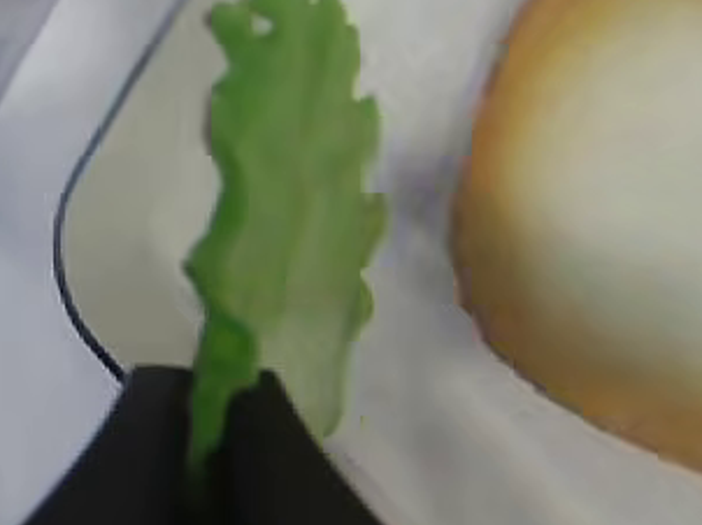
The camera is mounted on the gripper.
In camera coordinates, the spot at pixel <442, 270> has a depth of 252 mm.
Between the spot at pixel <291, 468> and the spot at pixel <417, 149>, the one that comes first in depth is the spot at pixel <291, 468>.
From the camera's viewpoint, the farther of the spot at pixel <570, 265> and the spot at pixel <77, 442> is the spot at pixel <77, 442>.
From where the picture was taken, the spot at pixel <498, 77> is about 227 mm away.
The estimated distance from the spot at pixel <442, 270> to the spot at pixel <77, 442> is 118 mm.
The z-distance from the camera to the spot at pixel <394, 428> is 259 mm.
